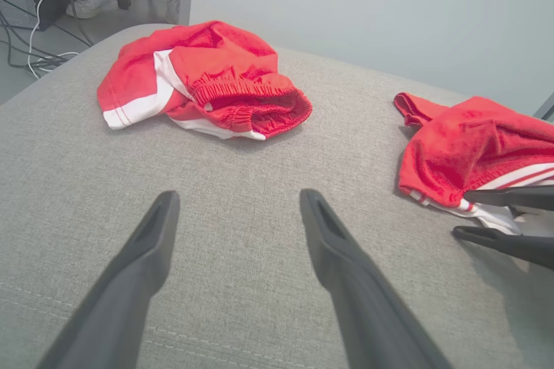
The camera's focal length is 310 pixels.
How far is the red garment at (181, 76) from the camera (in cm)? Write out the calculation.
Physical size ≈ 17.4 cm
Endpoints: (110, 70), (293, 86)
Apparent size = sqrt((293 - 110)^2 + (86 - 70)^2) = 184 px
Distance from the camera = focal length * physical size / apparent size = 310 * 17.4 / 184 = 29.3 cm
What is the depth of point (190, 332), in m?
0.175
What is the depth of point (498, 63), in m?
0.722
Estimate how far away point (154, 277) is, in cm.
7.7
